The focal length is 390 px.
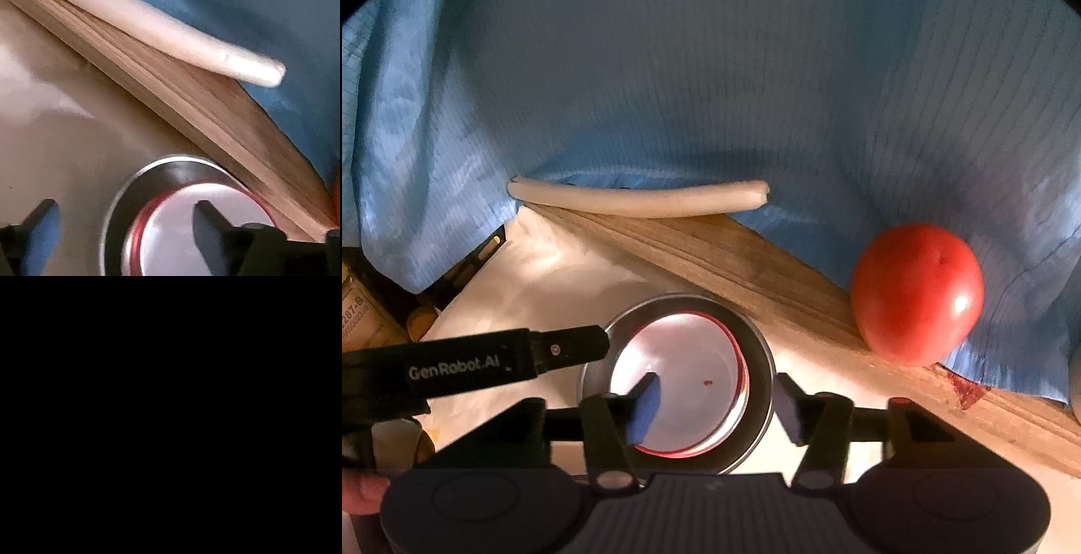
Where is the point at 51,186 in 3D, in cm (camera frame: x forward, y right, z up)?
(22.5, -7.0, -2.9)

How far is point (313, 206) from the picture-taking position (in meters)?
0.26

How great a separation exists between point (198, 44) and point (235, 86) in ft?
0.16

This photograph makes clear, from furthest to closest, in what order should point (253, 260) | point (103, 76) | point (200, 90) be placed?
point (103, 76) → point (200, 90) → point (253, 260)

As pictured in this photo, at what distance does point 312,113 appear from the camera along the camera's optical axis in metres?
0.28

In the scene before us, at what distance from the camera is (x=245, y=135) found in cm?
24.8

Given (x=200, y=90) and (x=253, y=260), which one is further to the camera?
(x=200, y=90)

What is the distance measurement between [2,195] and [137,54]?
0.11m

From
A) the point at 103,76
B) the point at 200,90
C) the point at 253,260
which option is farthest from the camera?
the point at 103,76

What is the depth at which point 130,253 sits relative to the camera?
19.0 cm

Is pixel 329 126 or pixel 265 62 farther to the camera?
pixel 329 126

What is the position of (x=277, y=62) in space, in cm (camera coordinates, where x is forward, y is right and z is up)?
(26.1, 7.5, 5.1)

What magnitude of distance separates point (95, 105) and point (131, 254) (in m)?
0.11

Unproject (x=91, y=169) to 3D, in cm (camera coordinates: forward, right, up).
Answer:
(24.6, -4.9, -2.0)

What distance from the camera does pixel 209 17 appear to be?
0.828 feet

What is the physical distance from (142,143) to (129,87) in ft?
0.20

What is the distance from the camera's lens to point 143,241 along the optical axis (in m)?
0.20

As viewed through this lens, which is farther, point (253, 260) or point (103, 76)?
point (103, 76)

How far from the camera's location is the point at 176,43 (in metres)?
0.22

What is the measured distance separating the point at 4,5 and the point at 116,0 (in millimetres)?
76

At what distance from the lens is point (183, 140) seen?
286 millimetres

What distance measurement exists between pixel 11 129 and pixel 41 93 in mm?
34

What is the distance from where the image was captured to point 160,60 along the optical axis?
0.23m
